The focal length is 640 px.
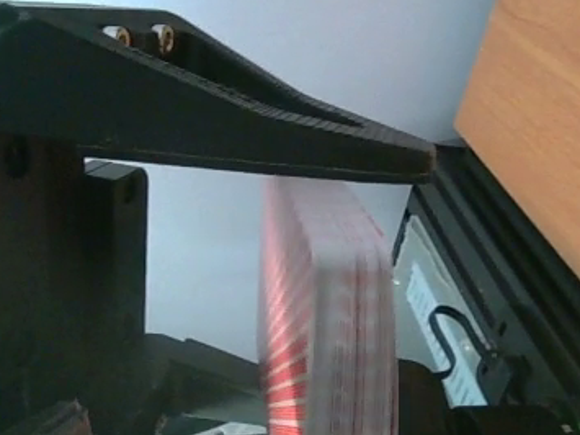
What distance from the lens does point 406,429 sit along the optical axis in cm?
29.4

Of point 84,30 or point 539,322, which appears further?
point 539,322

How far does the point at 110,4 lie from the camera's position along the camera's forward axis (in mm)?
487

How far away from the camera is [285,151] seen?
0.114 meters

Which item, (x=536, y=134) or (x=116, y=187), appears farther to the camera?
(x=536, y=134)

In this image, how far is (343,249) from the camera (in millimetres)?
85

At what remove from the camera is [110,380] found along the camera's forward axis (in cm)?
15.8

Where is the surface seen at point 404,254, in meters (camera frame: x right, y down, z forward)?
(0.109, 0.035, 0.604)

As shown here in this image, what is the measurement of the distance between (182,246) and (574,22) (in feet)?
1.296

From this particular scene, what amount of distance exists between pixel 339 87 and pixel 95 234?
16.29 inches

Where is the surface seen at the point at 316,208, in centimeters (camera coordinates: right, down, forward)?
(0.4, -0.1, 10.1)

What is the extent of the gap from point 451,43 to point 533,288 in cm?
23.2

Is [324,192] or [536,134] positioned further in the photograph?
[536,134]

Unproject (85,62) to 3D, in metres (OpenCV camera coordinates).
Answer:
(-0.033, -0.025, 0.108)

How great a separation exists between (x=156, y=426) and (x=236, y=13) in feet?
1.322

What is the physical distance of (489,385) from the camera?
1.365ft

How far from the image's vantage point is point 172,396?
165 mm

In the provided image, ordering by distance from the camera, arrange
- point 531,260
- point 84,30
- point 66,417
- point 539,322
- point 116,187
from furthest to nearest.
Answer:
point 531,260 → point 539,322 → point 116,187 → point 84,30 → point 66,417

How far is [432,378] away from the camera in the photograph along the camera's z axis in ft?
1.060

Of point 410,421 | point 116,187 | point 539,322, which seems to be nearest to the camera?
point 116,187

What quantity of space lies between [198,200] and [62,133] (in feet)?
1.572

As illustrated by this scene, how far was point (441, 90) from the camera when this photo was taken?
0.554 metres

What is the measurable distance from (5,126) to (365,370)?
0.233 ft
